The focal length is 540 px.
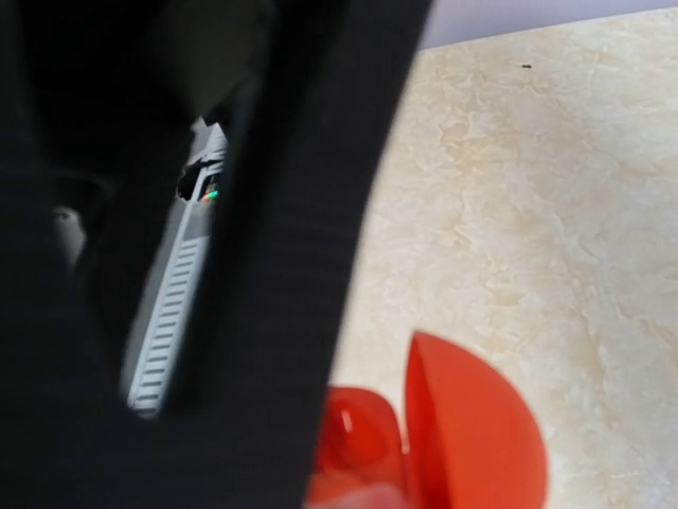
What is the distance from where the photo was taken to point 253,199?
0.04 metres

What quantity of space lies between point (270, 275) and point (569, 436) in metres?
0.29

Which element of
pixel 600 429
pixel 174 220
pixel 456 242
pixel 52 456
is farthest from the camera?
pixel 174 220

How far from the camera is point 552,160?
0.43 meters

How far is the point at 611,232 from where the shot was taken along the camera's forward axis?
361 millimetres

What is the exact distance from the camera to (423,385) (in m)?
0.08

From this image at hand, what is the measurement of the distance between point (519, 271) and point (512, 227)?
44 millimetres

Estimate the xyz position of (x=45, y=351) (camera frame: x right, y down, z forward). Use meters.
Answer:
(-0.016, 0.005, 0.028)

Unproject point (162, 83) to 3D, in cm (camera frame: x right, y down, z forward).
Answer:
(-2.9, -2.9, 8.8)

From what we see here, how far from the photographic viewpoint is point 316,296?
0.04m

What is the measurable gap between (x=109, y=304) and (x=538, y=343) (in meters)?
0.29

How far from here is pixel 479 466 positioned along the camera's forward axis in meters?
0.07

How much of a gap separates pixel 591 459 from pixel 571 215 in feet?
0.61

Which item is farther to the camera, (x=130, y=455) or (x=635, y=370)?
(x=635, y=370)

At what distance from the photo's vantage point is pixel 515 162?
0.44 meters

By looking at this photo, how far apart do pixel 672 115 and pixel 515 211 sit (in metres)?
0.19

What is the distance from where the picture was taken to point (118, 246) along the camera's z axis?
0.272 ft

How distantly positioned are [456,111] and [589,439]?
1.124ft

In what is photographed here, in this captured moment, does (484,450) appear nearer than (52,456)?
No

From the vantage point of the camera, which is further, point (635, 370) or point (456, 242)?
point (456, 242)

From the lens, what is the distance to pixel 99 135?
87 millimetres

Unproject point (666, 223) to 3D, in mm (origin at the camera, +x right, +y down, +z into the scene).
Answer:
(239, -23, 351)

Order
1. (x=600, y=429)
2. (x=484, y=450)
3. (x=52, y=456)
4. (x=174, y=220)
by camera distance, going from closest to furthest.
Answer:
(x=52, y=456) < (x=484, y=450) < (x=600, y=429) < (x=174, y=220)
